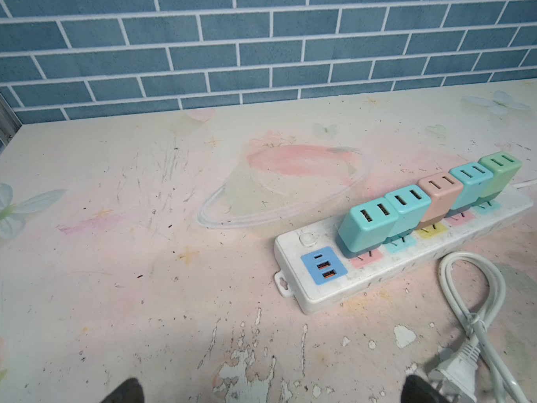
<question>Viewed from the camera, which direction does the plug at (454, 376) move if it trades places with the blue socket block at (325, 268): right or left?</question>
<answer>left</answer>
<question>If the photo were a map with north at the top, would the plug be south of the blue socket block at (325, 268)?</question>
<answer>yes</answer>
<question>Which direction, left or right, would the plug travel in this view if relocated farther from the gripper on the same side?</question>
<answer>right</answer>
